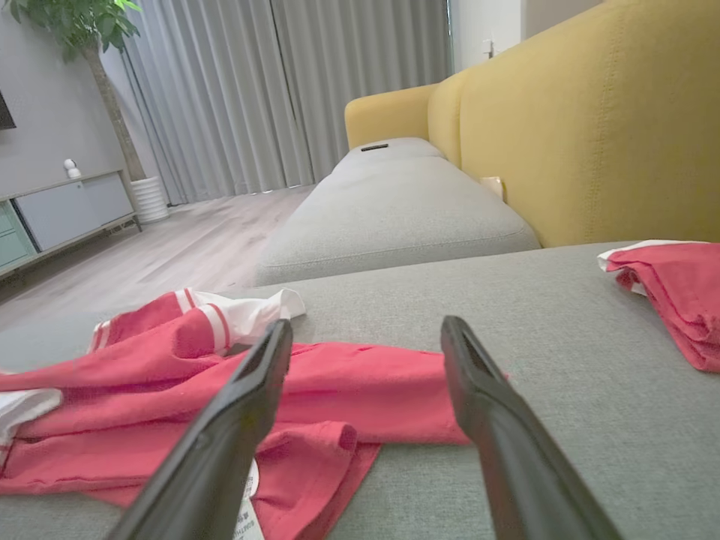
Could you estimate how far point column 410, row 27 is from the camera?
A) 3385 mm
B) 1336 mm
C) 2127 mm
Answer: A) 3385 mm
how far between point column 451, row 241 and point column 115, row 475
A) 1175 mm
B) 579 mm
Answer: B) 579 mm
So how far away from us is point column 160, row 156 in this picture?
A) 2370 mm
B) 3939 mm
Answer: B) 3939 mm
Out of point column 371, row 329 and point column 341, row 352, which one is the farther away?
A) point column 341, row 352
B) point column 371, row 329
Answer: B) point column 371, row 329
Please report the distance between the lens and point column 451, row 241.
A) 332 mm
B) 939 mm
C) 470 mm
D) 664 mm
Answer: D) 664 mm
What is the depth value of point column 115, row 475?
A) 127 mm
B) 208 mm
Answer: B) 208 mm
Guess how far point column 655, row 94 is from the lens.
A) 1800 mm
B) 491 mm
C) 940 mm
Answer: B) 491 mm
